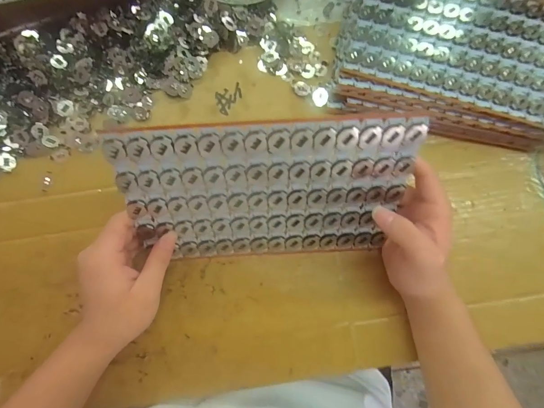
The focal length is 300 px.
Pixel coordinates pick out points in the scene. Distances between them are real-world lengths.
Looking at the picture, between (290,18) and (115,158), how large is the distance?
0.309 m

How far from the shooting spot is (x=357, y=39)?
0.350 metres

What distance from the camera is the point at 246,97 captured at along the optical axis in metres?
0.376

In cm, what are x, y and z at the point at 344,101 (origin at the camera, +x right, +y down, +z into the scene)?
(8.4, -11.9, 35.6)

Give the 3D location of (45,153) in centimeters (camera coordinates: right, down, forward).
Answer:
(-26.7, -6.0, 34.7)

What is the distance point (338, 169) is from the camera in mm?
261

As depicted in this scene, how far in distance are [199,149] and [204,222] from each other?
0.268ft

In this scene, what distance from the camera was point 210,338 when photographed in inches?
12.45

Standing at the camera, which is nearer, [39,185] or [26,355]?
[26,355]

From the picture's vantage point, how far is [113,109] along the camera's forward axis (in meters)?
0.358

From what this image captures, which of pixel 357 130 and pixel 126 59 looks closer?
pixel 357 130

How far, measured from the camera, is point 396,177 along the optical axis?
273mm

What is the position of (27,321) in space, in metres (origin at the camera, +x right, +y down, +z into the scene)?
(-0.258, 0.124, 0.309)

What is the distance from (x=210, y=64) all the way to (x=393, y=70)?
0.215 m

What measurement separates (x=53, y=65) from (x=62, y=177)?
0.135 meters

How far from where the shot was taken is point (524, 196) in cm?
36.2

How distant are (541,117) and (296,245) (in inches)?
11.55

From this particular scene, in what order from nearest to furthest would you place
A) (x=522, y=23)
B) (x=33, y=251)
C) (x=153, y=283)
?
(x=153, y=283), (x=33, y=251), (x=522, y=23)

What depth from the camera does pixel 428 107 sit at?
0.348 m

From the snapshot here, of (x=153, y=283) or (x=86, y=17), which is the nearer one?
(x=153, y=283)

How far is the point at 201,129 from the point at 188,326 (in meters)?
0.208

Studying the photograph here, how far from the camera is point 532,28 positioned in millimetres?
362

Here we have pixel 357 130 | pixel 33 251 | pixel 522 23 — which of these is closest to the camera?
pixel 357 130
